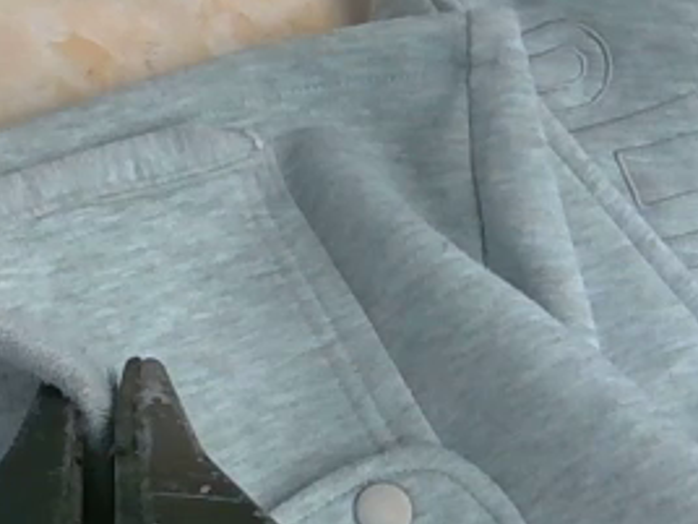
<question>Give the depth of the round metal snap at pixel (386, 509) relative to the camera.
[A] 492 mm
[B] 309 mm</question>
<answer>[B]</answer>
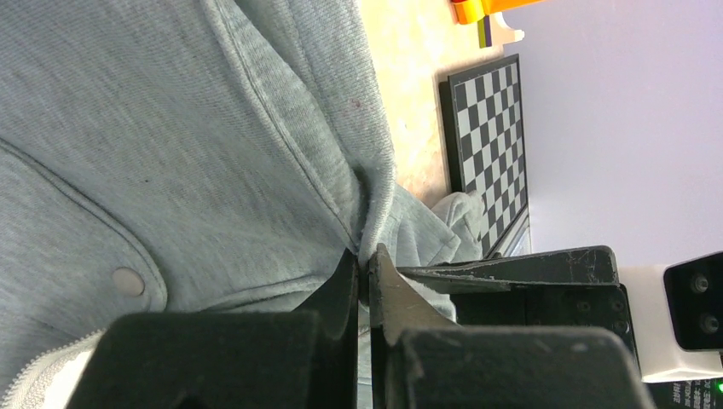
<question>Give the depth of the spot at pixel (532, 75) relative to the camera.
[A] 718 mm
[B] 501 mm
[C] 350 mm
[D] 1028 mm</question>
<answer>[A]</answer>
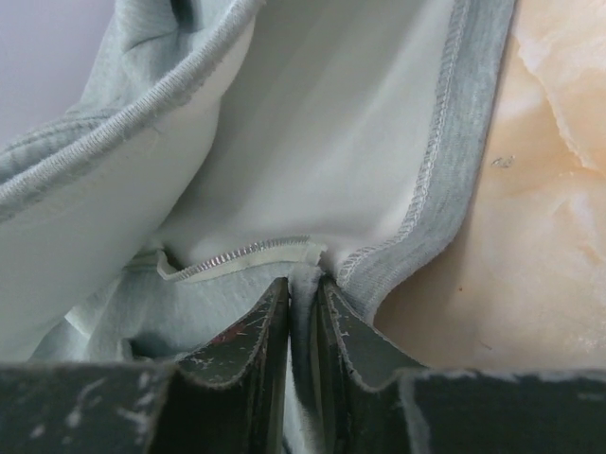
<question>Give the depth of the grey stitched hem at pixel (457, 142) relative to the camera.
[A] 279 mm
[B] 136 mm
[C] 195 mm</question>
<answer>[B]</answer>
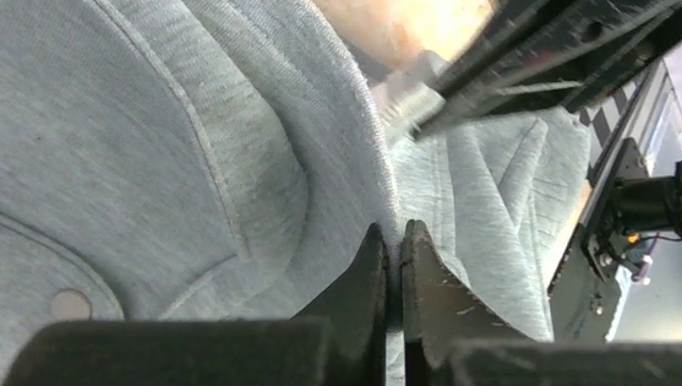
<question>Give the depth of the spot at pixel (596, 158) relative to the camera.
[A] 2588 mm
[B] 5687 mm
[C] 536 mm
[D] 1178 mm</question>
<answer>[C]</answer>
